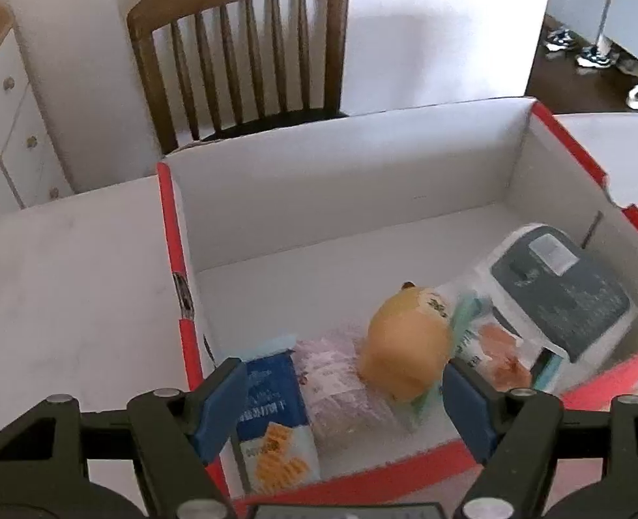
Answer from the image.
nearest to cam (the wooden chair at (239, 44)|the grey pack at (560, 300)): the grey pack
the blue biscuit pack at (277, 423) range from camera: 246 mm
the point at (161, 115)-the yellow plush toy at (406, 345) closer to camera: the yellow plush toy at (406, 345)
